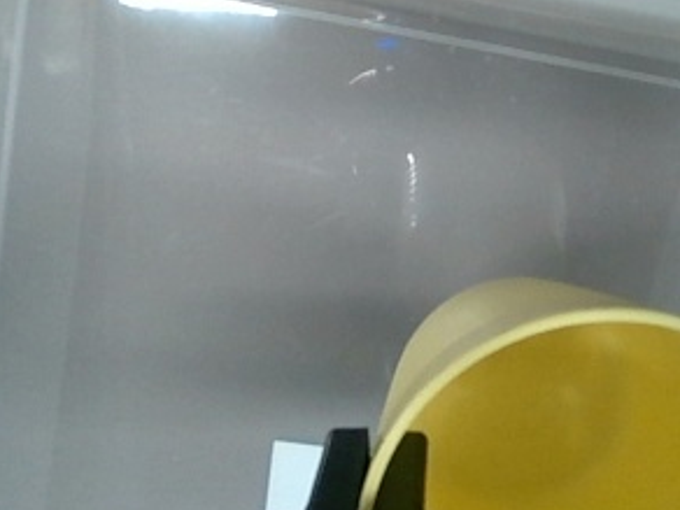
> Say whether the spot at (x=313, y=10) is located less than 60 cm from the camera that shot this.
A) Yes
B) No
A
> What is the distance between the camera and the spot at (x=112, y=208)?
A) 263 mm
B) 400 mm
A
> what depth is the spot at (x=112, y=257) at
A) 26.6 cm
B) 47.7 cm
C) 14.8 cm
A
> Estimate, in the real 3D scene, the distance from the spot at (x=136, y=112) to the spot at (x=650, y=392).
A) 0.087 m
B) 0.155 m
B
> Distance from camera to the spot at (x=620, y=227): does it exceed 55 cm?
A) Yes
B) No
B
